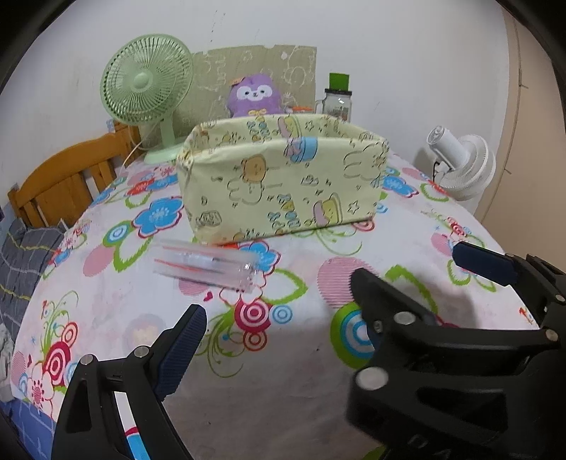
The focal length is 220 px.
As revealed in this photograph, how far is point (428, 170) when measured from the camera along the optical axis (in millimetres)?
767

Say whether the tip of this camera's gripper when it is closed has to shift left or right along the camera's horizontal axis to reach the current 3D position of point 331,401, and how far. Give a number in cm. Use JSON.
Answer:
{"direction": "right", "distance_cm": 2.9}

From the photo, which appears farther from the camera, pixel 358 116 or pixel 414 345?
pixel 358 116

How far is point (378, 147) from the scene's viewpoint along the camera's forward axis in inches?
6.94

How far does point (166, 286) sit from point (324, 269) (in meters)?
0.145

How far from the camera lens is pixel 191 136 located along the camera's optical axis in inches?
7.79

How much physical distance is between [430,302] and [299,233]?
0.147 meters

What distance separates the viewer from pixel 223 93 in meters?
0.499

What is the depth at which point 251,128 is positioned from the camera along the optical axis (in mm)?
267

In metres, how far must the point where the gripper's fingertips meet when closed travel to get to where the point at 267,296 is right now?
0.042

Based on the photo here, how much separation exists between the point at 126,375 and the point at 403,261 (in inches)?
9.00

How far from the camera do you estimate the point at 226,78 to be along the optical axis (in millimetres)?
470

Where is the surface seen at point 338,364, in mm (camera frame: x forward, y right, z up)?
(128, 36, -79)

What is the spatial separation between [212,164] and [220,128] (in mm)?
153

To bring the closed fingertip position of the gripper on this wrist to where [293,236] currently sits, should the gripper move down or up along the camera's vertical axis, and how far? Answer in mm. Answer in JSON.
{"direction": "up", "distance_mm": 46}

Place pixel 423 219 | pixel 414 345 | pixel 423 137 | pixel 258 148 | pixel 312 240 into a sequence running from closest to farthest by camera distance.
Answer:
pixel 414 345
pixel 258 148
pixel 312 240
pixel 423 219
pixel 423 137

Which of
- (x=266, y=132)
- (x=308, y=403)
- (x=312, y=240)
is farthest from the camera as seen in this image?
(x=266, y=132)

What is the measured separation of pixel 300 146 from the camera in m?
0.159

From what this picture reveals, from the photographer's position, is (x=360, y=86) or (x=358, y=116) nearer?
(x=360, y=86)

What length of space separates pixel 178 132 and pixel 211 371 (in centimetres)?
67.3

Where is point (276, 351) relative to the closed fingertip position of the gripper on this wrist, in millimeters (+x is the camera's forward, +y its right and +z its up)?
(6, -6, -36)

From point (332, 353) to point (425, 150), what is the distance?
92.1 cm

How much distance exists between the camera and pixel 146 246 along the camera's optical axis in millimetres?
215

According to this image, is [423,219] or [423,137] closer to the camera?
[423,219]

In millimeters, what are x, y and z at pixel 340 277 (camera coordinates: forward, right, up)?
(184, 48, -26)

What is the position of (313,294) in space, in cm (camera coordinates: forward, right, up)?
(17.2, 2.3, -3.8)

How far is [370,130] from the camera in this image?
2.087ft
